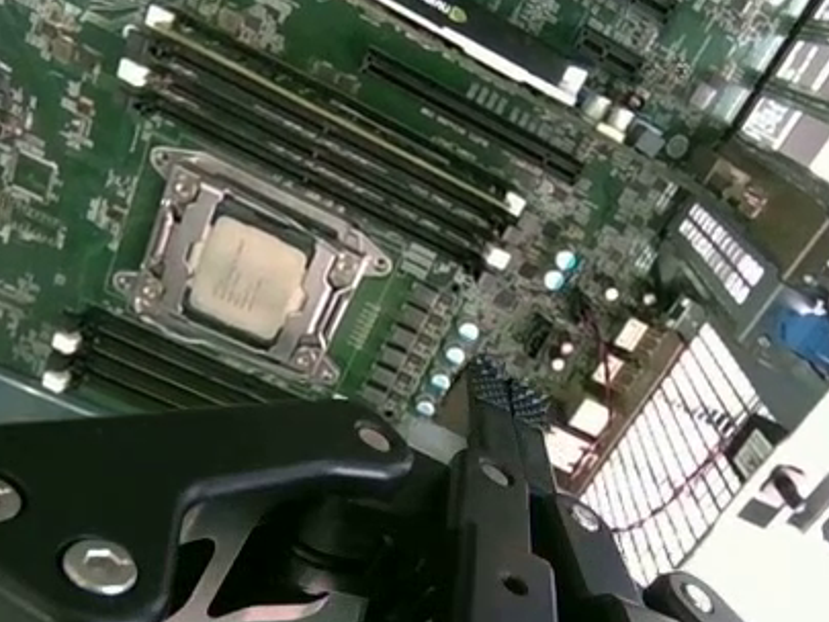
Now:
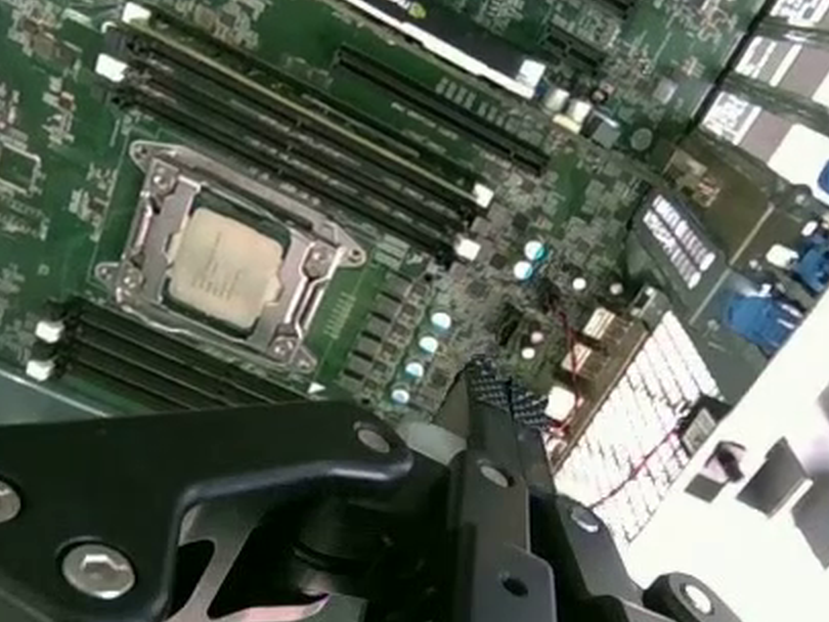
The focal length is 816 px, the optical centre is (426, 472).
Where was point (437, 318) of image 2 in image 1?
[464, 328]
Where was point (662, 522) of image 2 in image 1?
[712, 549]
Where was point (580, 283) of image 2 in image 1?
[612, 293]
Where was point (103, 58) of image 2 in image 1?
[124, 62]
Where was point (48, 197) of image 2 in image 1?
[65, 205]
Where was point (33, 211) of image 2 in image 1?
[50, 219]
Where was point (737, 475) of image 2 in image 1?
[796, 500]
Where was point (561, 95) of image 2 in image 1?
[603, 102]
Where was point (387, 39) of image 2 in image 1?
[423, 44]
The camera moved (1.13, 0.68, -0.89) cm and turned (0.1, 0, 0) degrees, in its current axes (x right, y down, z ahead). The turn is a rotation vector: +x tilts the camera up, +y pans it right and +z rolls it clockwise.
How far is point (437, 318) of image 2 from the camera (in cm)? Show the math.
Match in image 1: (464, 328)
Lens distortion: small
Corrected for the turn = (464, 328) rotated by (-0.1, 0, 0) degrees = (464, 329)
Shift in x = 464 - 437 = 27 px
Pixels from centre = 464 - 426 = 38 px
Depth = (focal length * move right - pixels from centre * move ahead) / shift = (816 * 1.13 - 38 * (-0.89)) / 27 = (922.08 - (-33.82)) / 27 = 955.9 / 27 = 35.4 cm
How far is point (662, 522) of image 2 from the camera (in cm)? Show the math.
Match in image 1: (712, 549)
Lens distortion: small
Corrected for the turn = (712, 549) rotated by (-0.1, 0, 0) degrees = (712, 550)
Shift in x = 712 - 662 = 50 px
Pixels from centre = 712 - 426 = 286 px
Depth = (focal length * move right - pixels from centre * move ahead) / shift = (816 * 1.13 - 286 * (-0.89)) / 50 = (922.08 - (-254.54)) / 50 = 1176.62 / 50 = 23.5 cm
